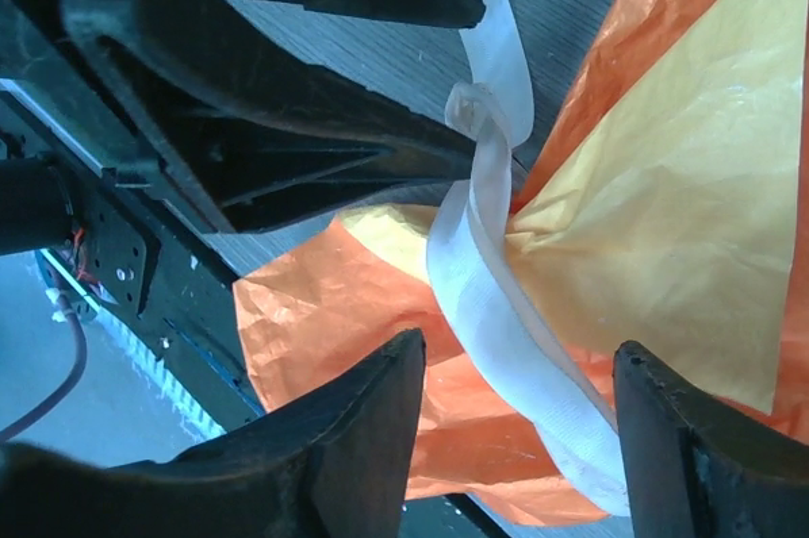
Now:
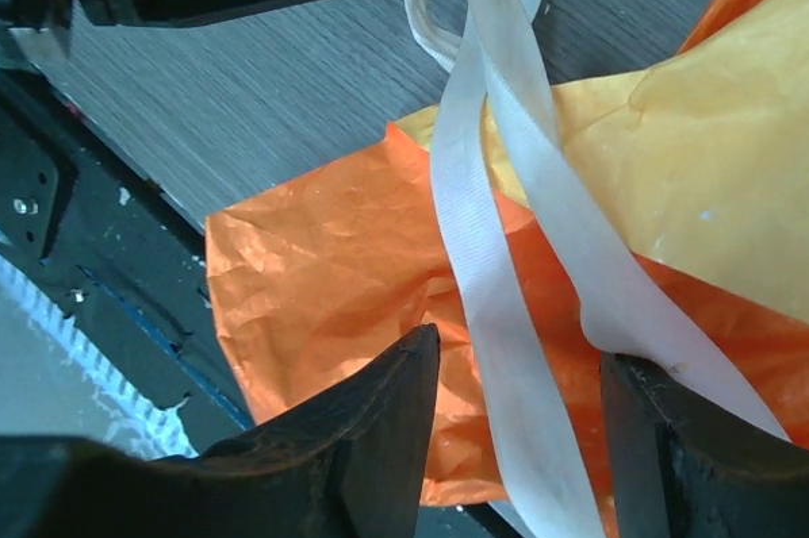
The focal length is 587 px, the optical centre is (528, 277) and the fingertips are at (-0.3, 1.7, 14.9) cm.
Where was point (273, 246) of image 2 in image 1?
[284, 302]
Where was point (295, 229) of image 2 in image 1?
[299, 287]
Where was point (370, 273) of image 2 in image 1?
[355, 319]
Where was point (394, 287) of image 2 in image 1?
[374, 329]
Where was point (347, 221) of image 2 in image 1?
[336, 276]
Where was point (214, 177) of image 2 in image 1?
[255, 244]
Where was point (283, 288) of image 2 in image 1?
[293, 334]
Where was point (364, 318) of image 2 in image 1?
[353, 355]
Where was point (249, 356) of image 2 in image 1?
[270, 389]
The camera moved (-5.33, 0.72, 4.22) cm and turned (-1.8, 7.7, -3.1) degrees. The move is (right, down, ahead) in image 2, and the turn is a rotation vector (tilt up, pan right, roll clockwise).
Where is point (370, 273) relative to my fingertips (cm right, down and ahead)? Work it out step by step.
Same point in image 1: (355, 319)
Lens distortion: small
Corrected for the turn = (355, 319) rotated by (1.8, -7.7, 3.1) degrees = (264, 290)
Disparity in x = 264 - 370 = -106 px
Pixels from centre = 264 - 528 = -264 px
Depth = (focal length * move right - pixels from centre * move ahead) / disparity = (587 * (-5.33) - (-264) * 4.22) / (-106) = (-3128.71 - (-1114.08)) / (-106) = -2014.63 / (-106) = 19.0 cm
Right of the camera = (x - centre x) * depth / focal length = (370 - 528) * 19.0 / 587 = -5.1 cm
Down from the camera = (y - centre y) * depth / focal length = (273 - 277) * 19.0 / 587 = -0.1 cm
Offset = (right, down, depth) - fingertips = (-5.1, -0.1, 19.0) - (-0.3, 1.7, 14.9) = (-4.8, -1.8, 4.1) cm
If I closed now, would that point be between the fingertips? no
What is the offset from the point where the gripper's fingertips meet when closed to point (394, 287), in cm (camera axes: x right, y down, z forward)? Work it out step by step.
Same point in image 1: (374, 329)
Lens distortion: small
Corrected for the turn = (374, 329) rotated by (1.8, -7.7, 3.1) degrees = (284, 301)
Disparity in x = 284 - 394 = -110 px
Pixels from centre = 284 - 528 = -244 px
Depth = (focal length * move right - pixels from centre * move ahead) / disparity = (587 * (-5.33) - (-244) * 4.22) / (-110) = (-3128.71 - (-1029.68)) / (-110) = -2099.03 / (-110) = 19.1 cm
Right of the camera = (x - centre x) * depth / focal length = (394 - 528) * 19.1 / 587 = -4.4 cm
Down from the camera = (y - centre y) * depth / focal length = (287 - 277) * 19.1 / 587 = 0.3 cm
Offset = (right, down, depth) - fingertips = (-4.4, 0.3, 19.1) - (-0.3, 1.7, 14.9) = (-4.1, -1.4, 4.2) cm
If I closed now, would that point be between the fingertips? no
